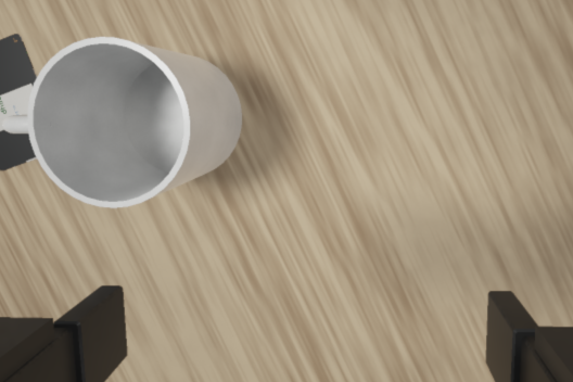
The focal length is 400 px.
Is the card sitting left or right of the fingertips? Left
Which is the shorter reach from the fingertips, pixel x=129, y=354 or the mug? The mug
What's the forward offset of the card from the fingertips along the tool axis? 0.166 m
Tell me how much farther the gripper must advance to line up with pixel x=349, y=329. 0.154 m
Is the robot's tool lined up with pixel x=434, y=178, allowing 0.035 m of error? No
